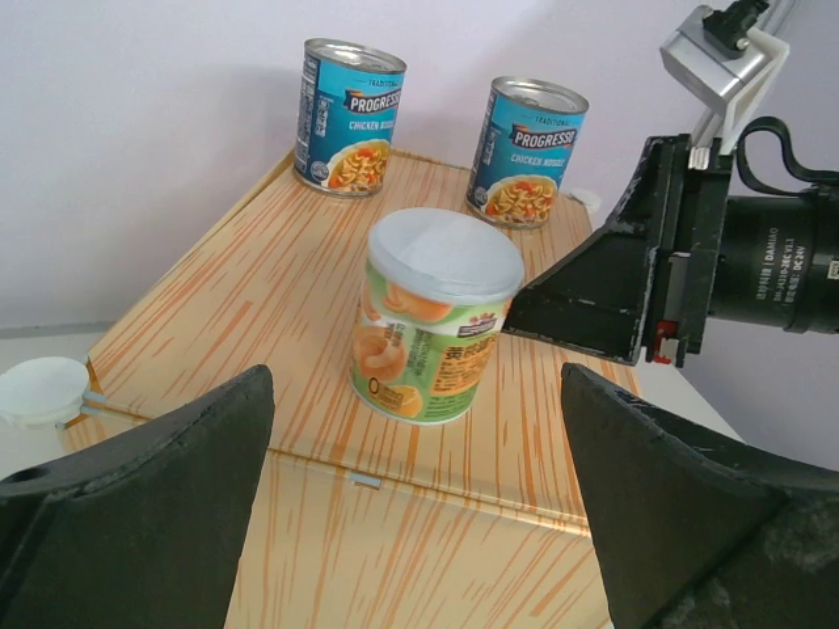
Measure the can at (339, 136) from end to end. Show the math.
Real size ≈ 12.5 cm
Opposite edges: (329, 191), (357, 45)
Apparent size = sqrt((357 - 329)^2 + (191 - 45)^2) = 149 px
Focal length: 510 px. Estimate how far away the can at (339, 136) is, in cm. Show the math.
Distance = focal length * real size / apparent size = 510 * 12.5 / 149 = 42.8 cm
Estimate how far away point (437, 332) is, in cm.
22.7
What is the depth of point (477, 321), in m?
0.227
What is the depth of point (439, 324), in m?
0.223
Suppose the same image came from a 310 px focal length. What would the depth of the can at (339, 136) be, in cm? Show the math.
Distance = focal length * real size / apparent size = 310 * 12.5 / 149 = 26.0 cm
